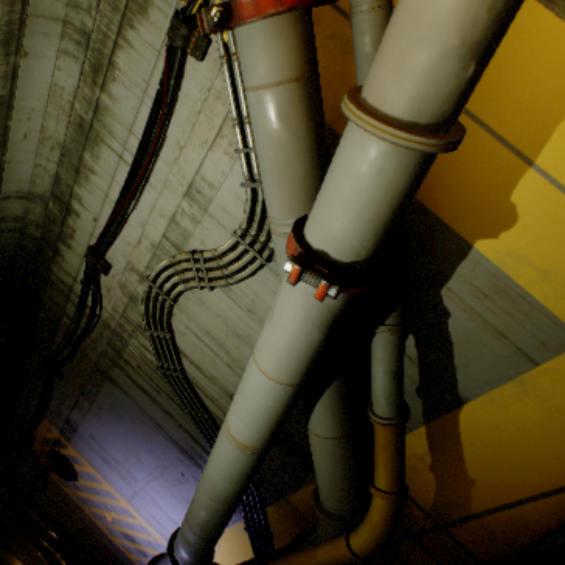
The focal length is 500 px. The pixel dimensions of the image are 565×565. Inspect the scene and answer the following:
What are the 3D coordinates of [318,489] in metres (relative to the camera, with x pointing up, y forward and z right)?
(-2.10, 5.06, 0.33)

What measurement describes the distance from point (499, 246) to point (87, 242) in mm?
4514

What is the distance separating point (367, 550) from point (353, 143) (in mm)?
3608

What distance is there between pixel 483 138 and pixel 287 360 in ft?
6.54

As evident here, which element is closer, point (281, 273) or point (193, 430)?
point (281, 273)

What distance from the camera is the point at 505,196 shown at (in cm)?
373

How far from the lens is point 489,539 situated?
5266mm

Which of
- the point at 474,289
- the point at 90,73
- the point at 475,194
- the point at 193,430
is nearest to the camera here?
the point at 475,194

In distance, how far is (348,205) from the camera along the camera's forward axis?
2884 millimetres

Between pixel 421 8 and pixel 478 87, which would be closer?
pixel 421 8

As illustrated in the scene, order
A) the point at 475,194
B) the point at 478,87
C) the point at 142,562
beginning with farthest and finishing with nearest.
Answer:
the point at 142,562, the point at 475,194, the point at 478,87

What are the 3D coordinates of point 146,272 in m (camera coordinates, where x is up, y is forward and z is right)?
(0.11, 5.74, -1.65)

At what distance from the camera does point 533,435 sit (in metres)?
4.51

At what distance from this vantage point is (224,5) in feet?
10.1

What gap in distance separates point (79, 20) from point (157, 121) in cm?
116

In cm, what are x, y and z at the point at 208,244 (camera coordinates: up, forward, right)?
(39, 511, -80)

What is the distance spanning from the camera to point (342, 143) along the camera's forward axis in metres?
2.86

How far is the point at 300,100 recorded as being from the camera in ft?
10.9

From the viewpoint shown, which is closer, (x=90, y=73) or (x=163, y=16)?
(x=163, y=16)

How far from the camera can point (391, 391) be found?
4071mm

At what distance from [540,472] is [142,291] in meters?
4.41

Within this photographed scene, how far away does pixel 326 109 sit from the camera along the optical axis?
396 centimetres

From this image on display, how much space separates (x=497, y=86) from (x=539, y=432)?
110 inches
